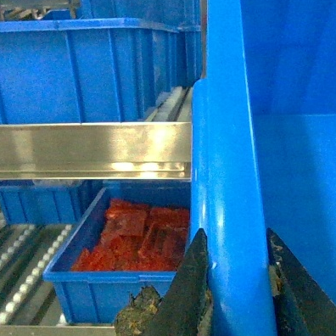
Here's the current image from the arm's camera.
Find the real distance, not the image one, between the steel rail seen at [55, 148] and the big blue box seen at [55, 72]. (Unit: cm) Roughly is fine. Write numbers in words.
Twelve centimetres.
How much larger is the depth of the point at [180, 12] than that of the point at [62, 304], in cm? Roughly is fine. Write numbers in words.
Seventeen centimetres.
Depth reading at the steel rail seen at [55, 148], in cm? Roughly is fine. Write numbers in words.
Fifty-seven centimetres.
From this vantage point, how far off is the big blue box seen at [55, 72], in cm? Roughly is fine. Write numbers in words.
Fifty-six centimetres.
